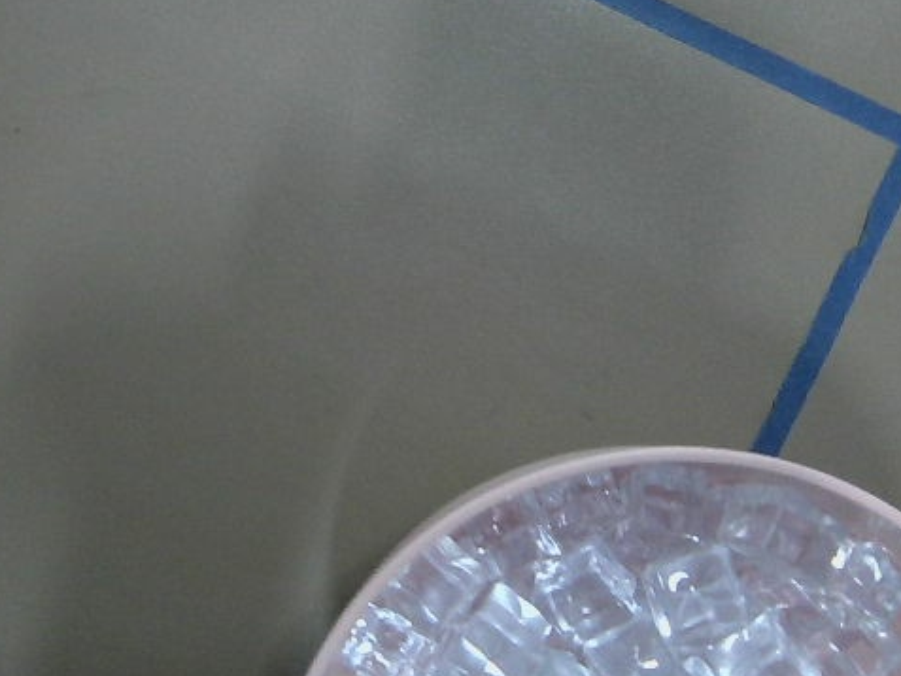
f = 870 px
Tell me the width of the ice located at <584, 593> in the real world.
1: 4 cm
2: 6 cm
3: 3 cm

3

